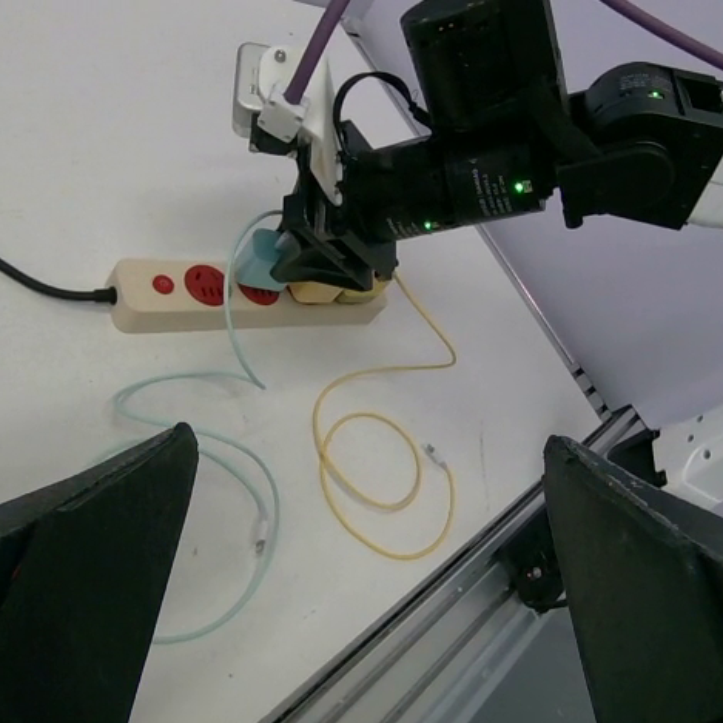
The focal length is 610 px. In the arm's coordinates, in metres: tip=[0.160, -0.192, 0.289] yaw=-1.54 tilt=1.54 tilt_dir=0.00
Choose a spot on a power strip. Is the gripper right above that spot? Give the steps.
Power strip: at (164, 293)
Going straight down, the gripper lands at: (83, 647)
Offset right in the picture ≈ -0.022 m (measured in the arm's xy plane; from this camera angle, the point appears right of the landing spot)
Offset up in the picture ≈ 0.230 m
Picture right, in the arm's axes = (cos(yaw), sin(yaw)) = (cos(-1.54), sin(-1.54)) = (0.031, -1.000)
Picture up, in the arm's axes = (-sin(yaw), cos(yaw)) = (1.000, 0.031)
Move = offset right * picture right + offset up * picture up = -0.022 * (0.031, -1.000) + 0.230 * (1.000, 0.031) = (0.229, 0.029) m
Target = tip + move = (0.160, -0.192) + (0.229, 0.029) = (0.389, -0.163) m
Distance to move = sqrt(0.229^2 + 0.029^2) = 0.231 m
Lined up (within 0.02 m)? 0.231 >= 0.02, so no
